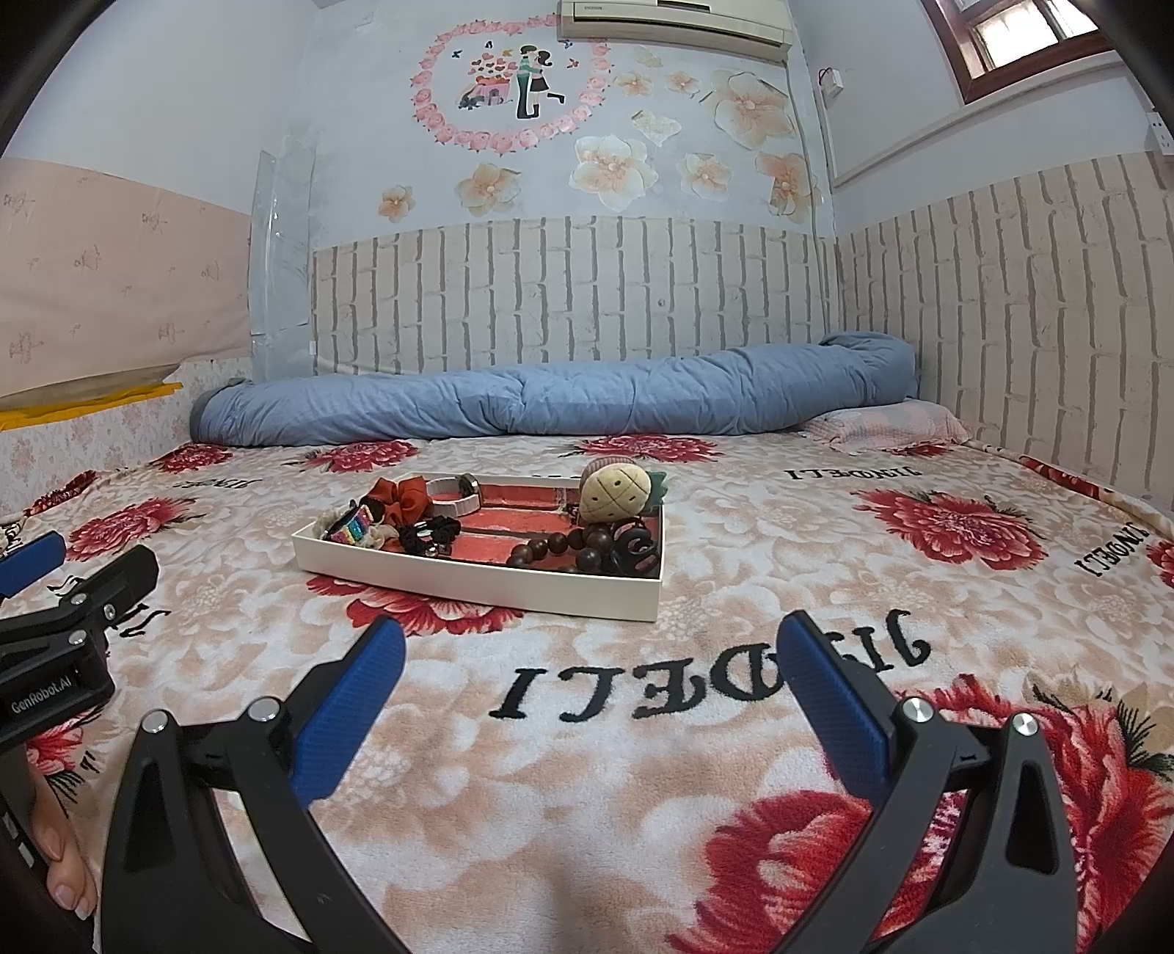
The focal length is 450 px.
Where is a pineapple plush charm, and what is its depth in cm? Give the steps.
Position in the image: (617, 494)
Opposite edges: (621, 457), (621, 519)
Span in pixels = 519 − 457 = 62 px
True span ≈ 5.0 cm
Depth = focal length × true span / span in pixels = 450 × 5.0 / 62 = 36.3 cm
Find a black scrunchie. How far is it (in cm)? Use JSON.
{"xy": [430, 533], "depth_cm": 43.5}
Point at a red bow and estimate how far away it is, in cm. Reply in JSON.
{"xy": [404, 497], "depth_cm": 44.8}
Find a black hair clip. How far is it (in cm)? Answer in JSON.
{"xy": [635, 547], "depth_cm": 36.1}
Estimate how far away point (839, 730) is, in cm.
7.1
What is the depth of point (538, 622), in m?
0.313
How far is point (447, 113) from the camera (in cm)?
112.1
